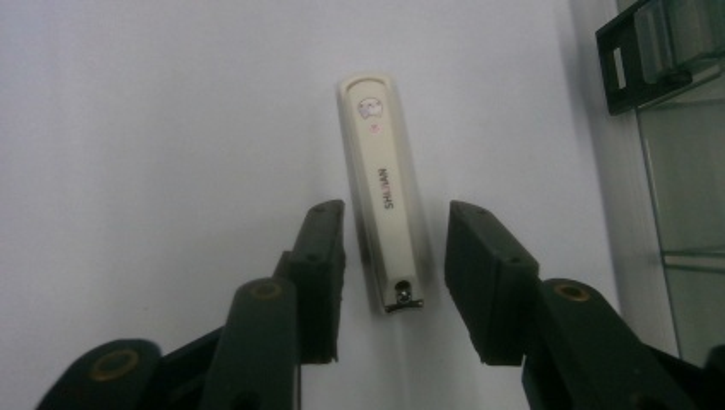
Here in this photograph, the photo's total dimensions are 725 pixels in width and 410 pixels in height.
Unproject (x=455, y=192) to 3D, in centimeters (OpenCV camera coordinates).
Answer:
(2.9, -0.4, 11.5)

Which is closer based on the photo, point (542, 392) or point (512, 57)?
point (542, 392)

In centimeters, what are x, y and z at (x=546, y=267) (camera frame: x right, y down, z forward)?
(5.7, 1.9, 11.3)

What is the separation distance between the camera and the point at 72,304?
110 millimetres

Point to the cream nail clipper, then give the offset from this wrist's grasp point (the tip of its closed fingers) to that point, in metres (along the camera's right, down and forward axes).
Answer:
(389,240), offset (-0.002, 0.003, -0.014)

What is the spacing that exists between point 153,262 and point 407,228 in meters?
0.077

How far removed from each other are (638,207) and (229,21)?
142 mm

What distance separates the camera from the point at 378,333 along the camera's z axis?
0.363 feet

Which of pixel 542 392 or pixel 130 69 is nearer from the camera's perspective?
pixel 542 392

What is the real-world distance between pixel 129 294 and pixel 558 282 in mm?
114

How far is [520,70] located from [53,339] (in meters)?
0.164

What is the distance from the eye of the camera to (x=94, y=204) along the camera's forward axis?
0.368 ft

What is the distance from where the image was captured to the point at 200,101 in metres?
0.115

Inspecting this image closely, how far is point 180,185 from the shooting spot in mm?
113

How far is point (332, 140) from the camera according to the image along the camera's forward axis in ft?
0.378

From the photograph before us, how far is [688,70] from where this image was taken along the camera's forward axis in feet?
0.295

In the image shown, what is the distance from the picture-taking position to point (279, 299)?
2.46 inches
